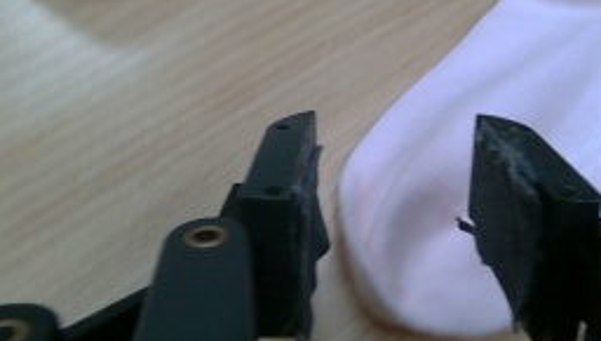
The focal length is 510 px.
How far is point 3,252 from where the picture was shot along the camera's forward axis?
0.123 m

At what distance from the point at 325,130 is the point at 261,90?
0.077 feet

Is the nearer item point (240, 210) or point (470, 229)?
point (240, 210)

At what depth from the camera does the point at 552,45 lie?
16.3cm

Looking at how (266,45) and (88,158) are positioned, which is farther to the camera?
(266,45)

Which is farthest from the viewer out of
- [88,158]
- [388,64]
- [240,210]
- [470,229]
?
[388,64]

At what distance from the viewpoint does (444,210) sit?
0.392 ft

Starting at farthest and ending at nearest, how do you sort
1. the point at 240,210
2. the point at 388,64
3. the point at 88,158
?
the point at 388,64 > the point at 88,158 > the point at 240,210

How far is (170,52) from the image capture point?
6.28 inches

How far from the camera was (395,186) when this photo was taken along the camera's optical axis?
130 mm

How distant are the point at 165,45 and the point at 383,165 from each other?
0.079 m

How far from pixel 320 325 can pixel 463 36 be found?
11.1cm

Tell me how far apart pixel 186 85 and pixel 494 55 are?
9.8cm

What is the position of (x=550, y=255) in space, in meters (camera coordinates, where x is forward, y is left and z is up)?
(0.072, -0.037, -0.012)

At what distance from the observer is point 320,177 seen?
13.7 cm

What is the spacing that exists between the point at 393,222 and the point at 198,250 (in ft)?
0.215

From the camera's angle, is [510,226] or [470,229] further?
[470,229]

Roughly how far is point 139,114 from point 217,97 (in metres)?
0.022

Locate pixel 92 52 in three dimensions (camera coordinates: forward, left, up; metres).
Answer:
(0.158, 0.062, 0.036)

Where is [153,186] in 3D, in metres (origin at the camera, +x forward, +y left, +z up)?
(0.134, 0.037, -0.004)

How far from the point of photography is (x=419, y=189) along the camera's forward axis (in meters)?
0.122

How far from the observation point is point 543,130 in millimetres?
141

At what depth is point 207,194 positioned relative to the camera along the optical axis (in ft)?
0.436
